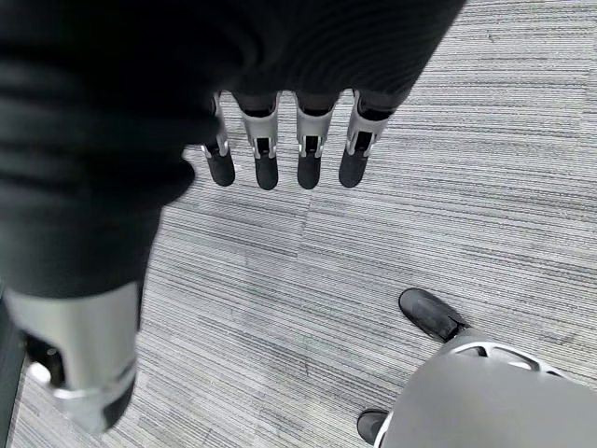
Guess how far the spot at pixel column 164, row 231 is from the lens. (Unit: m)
The spot at pixel column 164, row 231 sits about 0.809 m away.
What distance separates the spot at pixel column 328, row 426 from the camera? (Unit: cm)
Roughly 58.4 cm.
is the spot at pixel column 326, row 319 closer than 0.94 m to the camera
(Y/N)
Y.
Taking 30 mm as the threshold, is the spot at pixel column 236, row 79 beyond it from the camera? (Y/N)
Y.
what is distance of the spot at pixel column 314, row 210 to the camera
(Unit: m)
It's 0.643 m away.
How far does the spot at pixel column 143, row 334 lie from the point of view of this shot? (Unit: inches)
It's about 31.0 in away.
